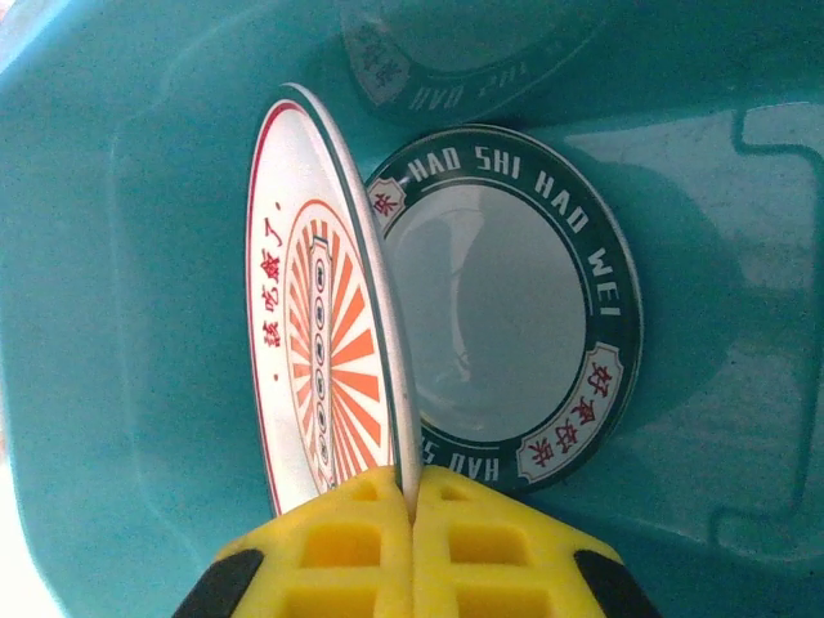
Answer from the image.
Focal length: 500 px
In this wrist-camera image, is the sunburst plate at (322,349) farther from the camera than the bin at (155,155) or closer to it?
closer
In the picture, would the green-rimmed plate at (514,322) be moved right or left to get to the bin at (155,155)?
left
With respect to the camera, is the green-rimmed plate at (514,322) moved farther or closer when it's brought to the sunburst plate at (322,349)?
closer
